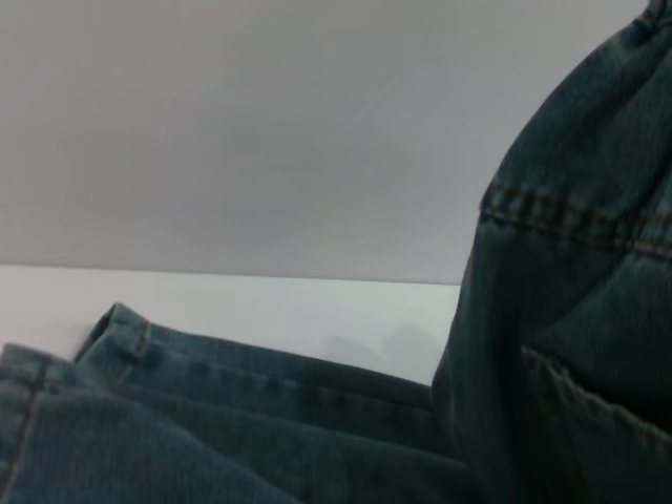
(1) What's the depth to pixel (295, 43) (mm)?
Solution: 302
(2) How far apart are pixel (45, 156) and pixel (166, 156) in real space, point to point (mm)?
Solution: 54
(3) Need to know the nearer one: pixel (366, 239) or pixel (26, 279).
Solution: pixel (26, 279)
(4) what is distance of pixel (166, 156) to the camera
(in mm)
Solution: 317
